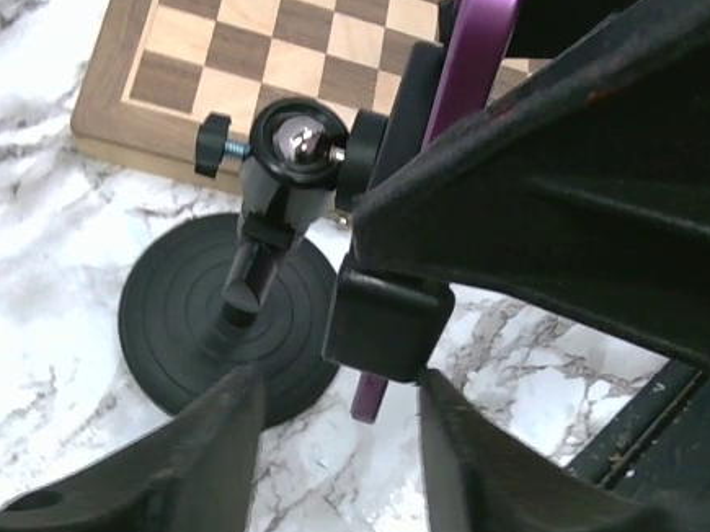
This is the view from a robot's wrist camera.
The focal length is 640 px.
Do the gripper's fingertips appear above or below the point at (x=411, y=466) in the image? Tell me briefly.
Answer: In the image, the gripper's fingertips are above the point at (x=411, y=466).
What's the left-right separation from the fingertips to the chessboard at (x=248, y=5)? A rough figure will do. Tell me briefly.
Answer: From here, 0.06m to the left.
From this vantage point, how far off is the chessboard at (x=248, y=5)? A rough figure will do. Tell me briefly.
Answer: Close to 0.35m.
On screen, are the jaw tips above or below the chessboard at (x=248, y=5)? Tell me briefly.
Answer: The jaw tips appear below the chessboard at (x=248, y=5) in the picture.
